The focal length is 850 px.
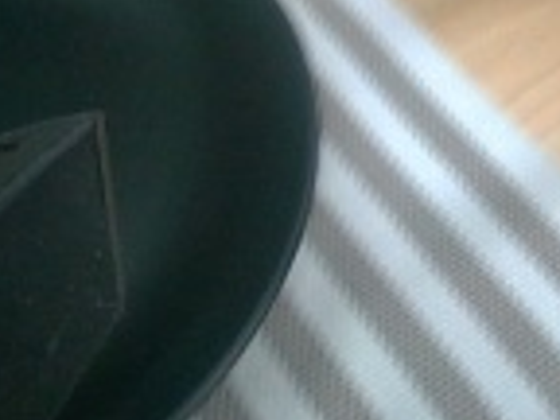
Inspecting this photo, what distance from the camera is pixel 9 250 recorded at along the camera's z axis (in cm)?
7.6

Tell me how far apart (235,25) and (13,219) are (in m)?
0.171

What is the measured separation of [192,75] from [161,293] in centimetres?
6.5

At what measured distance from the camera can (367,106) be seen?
0.248 m

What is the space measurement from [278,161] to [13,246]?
0.137 meters

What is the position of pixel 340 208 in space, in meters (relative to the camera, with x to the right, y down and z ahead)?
(0.017, -0.001, 0.230)

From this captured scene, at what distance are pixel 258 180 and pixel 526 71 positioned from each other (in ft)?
0.314

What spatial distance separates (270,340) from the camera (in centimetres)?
21.3

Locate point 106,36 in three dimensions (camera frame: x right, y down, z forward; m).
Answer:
(-0.050, -0.051, 0.256)

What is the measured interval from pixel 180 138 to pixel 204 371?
7.3 centimetres

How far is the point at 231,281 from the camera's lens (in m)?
0.199

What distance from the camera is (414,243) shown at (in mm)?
222

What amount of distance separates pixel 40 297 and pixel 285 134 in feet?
0.447

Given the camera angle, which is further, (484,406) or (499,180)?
(499,180)

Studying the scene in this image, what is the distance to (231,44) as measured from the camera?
0.780 ft

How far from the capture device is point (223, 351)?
0.184 metres

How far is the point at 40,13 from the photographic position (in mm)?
263

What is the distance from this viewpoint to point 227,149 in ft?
0.739

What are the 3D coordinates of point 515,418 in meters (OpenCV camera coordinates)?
(0.055, 0.049, 0.197)
